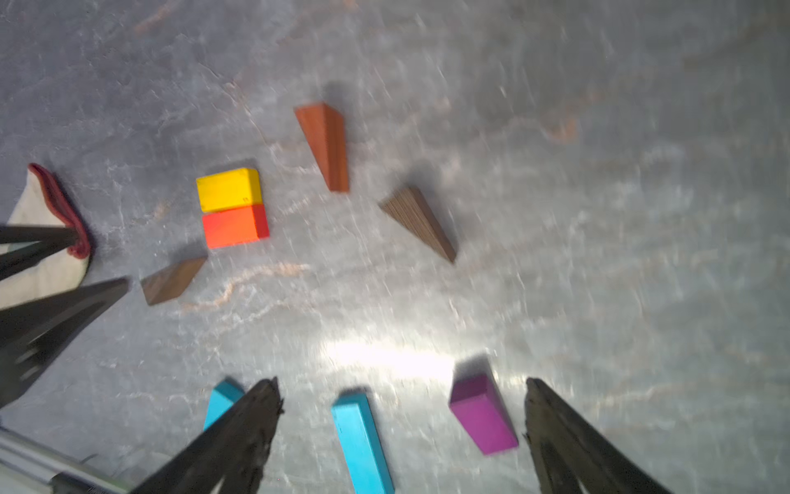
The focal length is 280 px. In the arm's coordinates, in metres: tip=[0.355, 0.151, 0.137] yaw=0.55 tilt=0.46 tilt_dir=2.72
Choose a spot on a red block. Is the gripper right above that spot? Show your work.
Red block: pixel (240, 225)
Spot straight below the gripper: (441, 295)
Offset right in the picture ≈ -0.176 m
Offset up in the picture ≈ 0.049 m
Picture right, in the arm's axes = (cos(yaw), sin(yaw)) = (cos(0.55), sin(0.55)) = (0.853, 0.523)
Picture up, in the arm's axes = (-sin(yaw), cos(yaw)) = (-0.523, 0.853)
Move = offset right * picture right + offset up * picture up = -0.176 * (0.853, 0.523) + 0.049 * (-0.523, 0.853) = (-0.176, -0.050) m
New position = tip + move = (0.355, 0.151) + (-0.176, -0.050) = (0.179, 0.101) m
Distance to move = sqrt((-0.176)^2 + (-0.050)^2) = 0.183 m
Lined up (within 0.02 m)? 0.183 >= 0.02, so no
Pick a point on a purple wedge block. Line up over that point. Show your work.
Purple wedge block: pixel (475, 405)
Spot straight below the gripper: (441, 295)
Offset right in the picture ≈ 0.028 m
Offset up in the picture ≈ -0.065 m
Picture right, in the arm's axes = (cos(yaw), sin(yaw)) = (cos(0.55), sin(0.55)) = (0.853, 0.523)
Picture up, in the arm's axes = (-sin(yaw), cos(yaw)) = (-0.523, 0.853)
Move = offset right * picture right + offset up * picture up = 0.028 * (0.853, 0.523) + (-0.065) * (-0.523, 0.853) = (0.058, -0.041) m
New position = tip + move = (0.355, 0.151) + (0.058, -0.041) = (0.413, 0.110) m
Distance to move = sqrt(0.058^2 + (-0.041)^2) = 0.071 m
Lined up before moving (within 0.02 m)? 0.071 >= 0.02, so no
